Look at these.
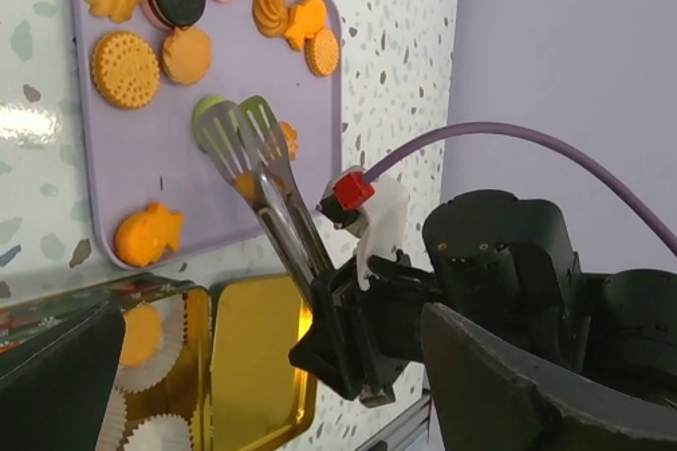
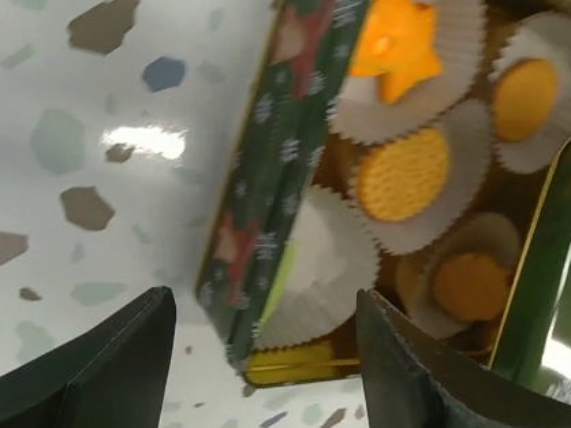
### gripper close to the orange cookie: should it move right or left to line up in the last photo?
right

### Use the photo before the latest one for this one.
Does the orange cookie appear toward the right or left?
left

